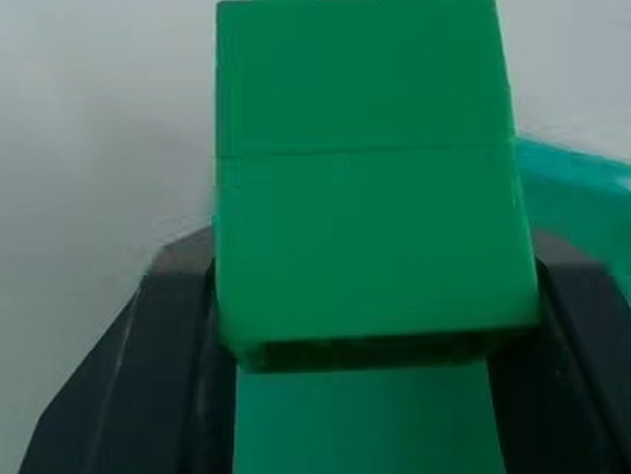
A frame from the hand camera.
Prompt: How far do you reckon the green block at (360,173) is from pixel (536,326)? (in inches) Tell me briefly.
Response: Estimated: 0.9 inches.

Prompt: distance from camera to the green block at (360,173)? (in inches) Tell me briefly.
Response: Maybe 3.0 inches.

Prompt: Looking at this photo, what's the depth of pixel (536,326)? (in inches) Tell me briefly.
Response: About 2.9 inches from the camera.

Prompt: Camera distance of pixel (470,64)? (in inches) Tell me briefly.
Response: About 3.2 inches.

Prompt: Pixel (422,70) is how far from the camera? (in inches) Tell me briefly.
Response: It's 3.2 inches away.

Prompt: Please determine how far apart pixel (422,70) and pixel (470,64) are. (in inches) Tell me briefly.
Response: roughly 0.2 inches

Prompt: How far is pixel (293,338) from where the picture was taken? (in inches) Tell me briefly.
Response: Maybe 2.9 inches.

